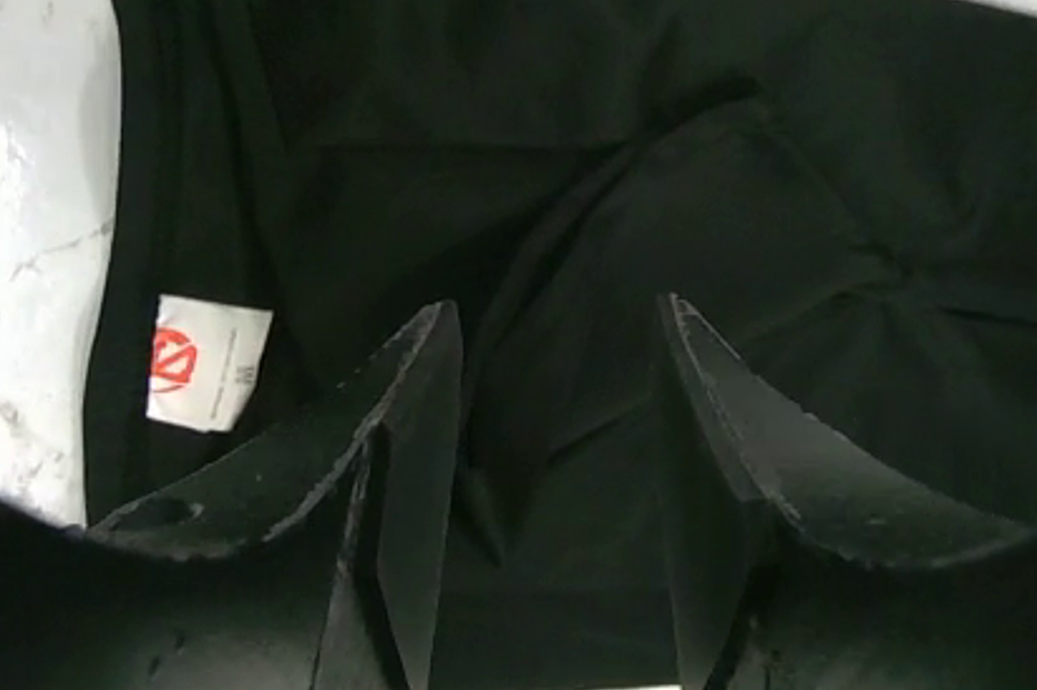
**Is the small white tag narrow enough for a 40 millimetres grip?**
Yes.

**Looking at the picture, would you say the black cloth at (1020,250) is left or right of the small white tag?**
Right.

